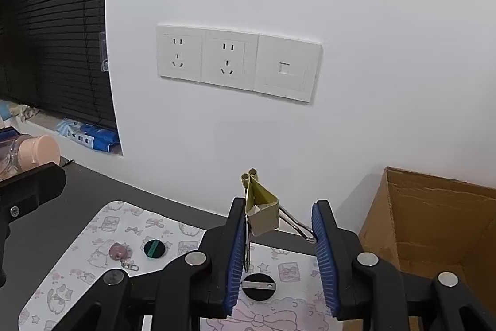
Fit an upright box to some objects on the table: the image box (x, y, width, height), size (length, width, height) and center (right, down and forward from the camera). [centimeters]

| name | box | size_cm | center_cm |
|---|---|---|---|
| pink keychain | [108, 243, 23, 18] | [4.2, 2.2, 2.0] | [-24.6, 17.3, 46.1] |

